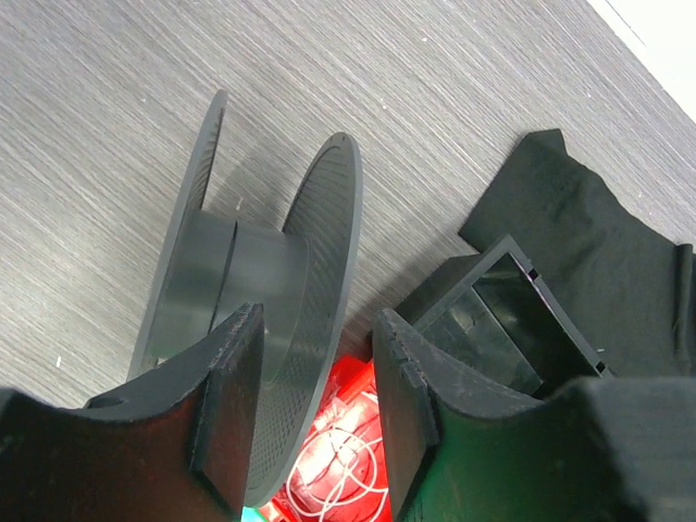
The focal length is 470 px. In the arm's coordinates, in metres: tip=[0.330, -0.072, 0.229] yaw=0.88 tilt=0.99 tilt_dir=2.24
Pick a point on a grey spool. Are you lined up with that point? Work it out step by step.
Grey spool: pixel (296, 287)
Spot straight below the gripper: (234, 309)
Offset right in the picture ≈ 0.014 m
Offset up in the picture ≈ 0.013 m
Picture right, in the arm's axes = (cos(yaw), sin(yaw)) = (cos(0.88), sin(0.88)) = (0.637, 0.771)
Picture up, in the arm's axes = (-sin(yaw), cos(yaw)) = (-0.771, 0.637)
Move = offset right × picture right + offset up × picture up = 0.014 × (0.637, 0.771) + 0.013 × (-0.771, 0.637) = (-0.001, 0.019) m
Goal = tip + move = (0.330, -0.072) + (-0.001, 0.019) = (0.329, -0.053) m
Length of the move = √((-0.001)² + 0.019²) = 0.019 m
Lined up (within 0.02 m)? 0.019 < 0.02, so yes
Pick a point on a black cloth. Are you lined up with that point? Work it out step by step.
Black cloth: pixel (655, 312)
Spot straight below the gripper: (234, 309)
Offset right in the picture ≈ 0.385 m
Offset up in the picture ≈ -0.006 m
Picture right, in the arm's axes = (cos(yaw), sin(yaw)) = (cos(0.88), sin(0.88)) = (0.637, 0.771)
Picture up, in the arm's axes = (-sin(yaw), cos(yaw)) = (-0.771, 0.637)
Move = offset right × picture right + offset up × picture up = 0.385 × (0.637, 0.771) + (-0.006) × (-0.771, 0.637) = (0.250, 0.293) m
Goal = tip + move = (0.330, -0.072) + (0.250, 0.293) = (0.580, 0.221) m
Length of the move = √(0.250² + 0.293²) = 0.385 m
Lined up (within 0.02 m)? 0.385 ≥ 0.02, so no
